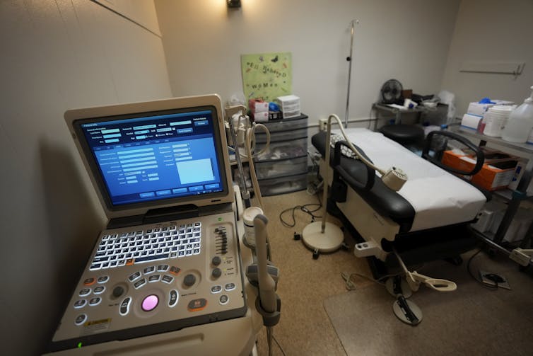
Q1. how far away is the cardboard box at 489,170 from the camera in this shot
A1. 1.56 m

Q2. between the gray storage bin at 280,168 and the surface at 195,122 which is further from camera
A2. the gray storage bin at 280,168

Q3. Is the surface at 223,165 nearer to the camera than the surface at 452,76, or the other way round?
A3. the surface at 223,165

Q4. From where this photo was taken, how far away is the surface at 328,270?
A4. 1.67 m

